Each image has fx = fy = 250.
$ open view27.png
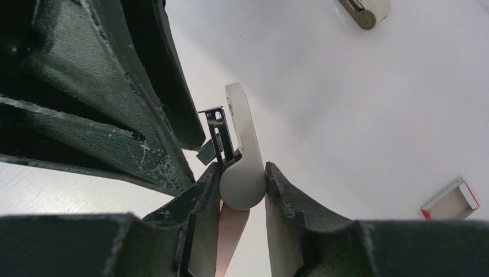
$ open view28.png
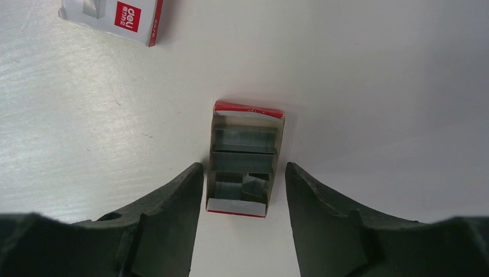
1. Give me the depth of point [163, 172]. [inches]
approx. 6.0 inches
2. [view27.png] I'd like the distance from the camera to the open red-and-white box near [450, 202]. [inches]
approx. 12.2 inches
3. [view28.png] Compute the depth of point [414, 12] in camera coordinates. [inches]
approx. 4.7 inches
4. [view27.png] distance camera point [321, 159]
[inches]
approx. 11.6 inches
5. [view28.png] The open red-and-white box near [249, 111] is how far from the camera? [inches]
approx. 5.2 inches
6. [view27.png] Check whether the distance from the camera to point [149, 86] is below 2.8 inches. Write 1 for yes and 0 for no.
0
